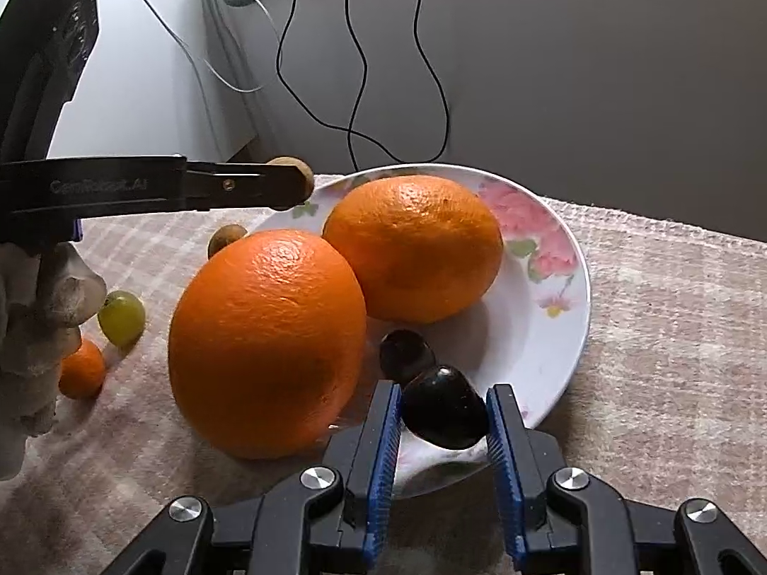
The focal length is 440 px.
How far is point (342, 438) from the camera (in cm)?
9.3
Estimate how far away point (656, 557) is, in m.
0.060
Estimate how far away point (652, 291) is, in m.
0.196
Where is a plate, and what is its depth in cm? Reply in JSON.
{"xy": [523, 338], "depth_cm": 16.8}
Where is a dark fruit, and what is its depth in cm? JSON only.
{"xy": [444, 411], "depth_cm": 11.3}
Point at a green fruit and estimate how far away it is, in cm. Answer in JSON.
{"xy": [122, 312], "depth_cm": 21.5}
